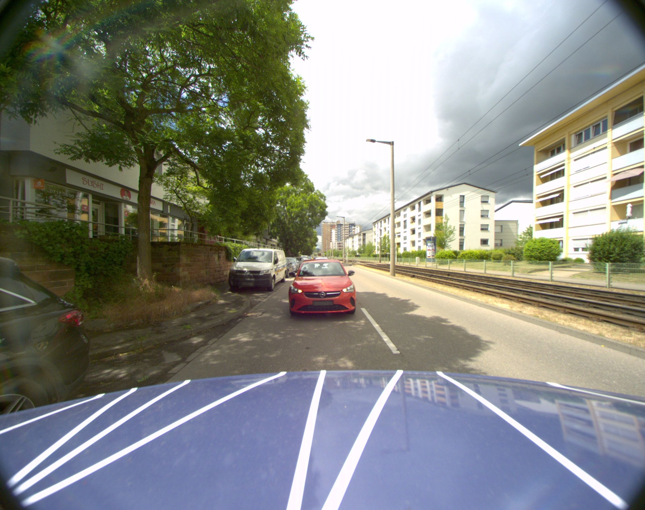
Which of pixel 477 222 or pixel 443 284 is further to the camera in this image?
pixel 477 222

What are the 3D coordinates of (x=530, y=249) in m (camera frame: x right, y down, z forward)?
(19.66, -0.78, 21.51)

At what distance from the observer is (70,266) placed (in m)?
4.33

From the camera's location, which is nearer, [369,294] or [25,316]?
[25,316]

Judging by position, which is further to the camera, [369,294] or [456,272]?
[456,272]

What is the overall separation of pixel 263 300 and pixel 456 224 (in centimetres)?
4435

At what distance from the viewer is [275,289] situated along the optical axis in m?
11.4

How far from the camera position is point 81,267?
15.0 feet

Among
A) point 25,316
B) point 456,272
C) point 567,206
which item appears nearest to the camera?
point 25,316

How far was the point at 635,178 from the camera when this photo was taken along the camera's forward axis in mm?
18465

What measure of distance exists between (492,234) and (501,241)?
3455mm

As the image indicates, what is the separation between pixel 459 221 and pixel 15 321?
5012 cm

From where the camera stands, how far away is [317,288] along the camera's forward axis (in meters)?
5.50

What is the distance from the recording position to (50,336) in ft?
6.40

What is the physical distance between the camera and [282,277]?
12.6m

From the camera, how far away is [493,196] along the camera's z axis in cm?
4280

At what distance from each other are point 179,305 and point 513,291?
12362 mm

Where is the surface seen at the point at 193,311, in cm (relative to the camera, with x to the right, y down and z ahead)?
(-337, 139, 588)

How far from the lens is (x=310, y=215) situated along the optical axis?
3078cm

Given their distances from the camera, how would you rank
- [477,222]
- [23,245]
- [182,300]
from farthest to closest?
1. [477,222]
2. [182,300]
3. [23,245]

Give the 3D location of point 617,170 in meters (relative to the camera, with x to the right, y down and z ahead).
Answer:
(24.21, -7.17, 18.69)

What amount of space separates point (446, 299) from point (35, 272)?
10121 millimetres

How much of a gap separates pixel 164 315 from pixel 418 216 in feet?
167
